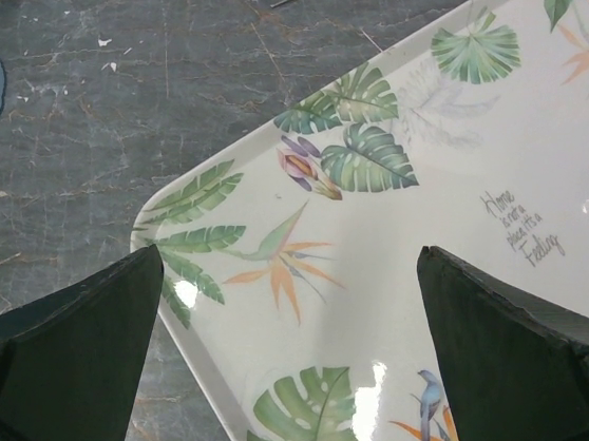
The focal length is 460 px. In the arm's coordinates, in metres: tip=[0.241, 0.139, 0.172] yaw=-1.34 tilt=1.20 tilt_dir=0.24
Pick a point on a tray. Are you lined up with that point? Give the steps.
Tray: at (455, 150)
Spot straight below the gripper: (296, 304)
Error right in the image ≈ 0.116 m
Error up in the image ≈ 0.108 m
Image right, in the arm's axes = (cos(yaw), sin(yaw)) = (cos(-1.34), sin(-1.34)) = (0.229, -0.973)
Image up, in the arm's axes = (-sin(yaw), cos(yaw)) = (0.973, 0.229)
Move = error right × image right + error up × image up = 0.116 × (0.229, -0.973) + 0.108 × (0.973, 0.229) = (0.132, -0.088) m
Goal = tip + move = (0.241, 0.139) + (0.132, -0.088) = (0.373, 0.051) m
Distance to move = √(0.132² + (-0.088)²) = 0.159 m
Lined up (within 0.02 m)? 0.159 ≥ 0.02, so no
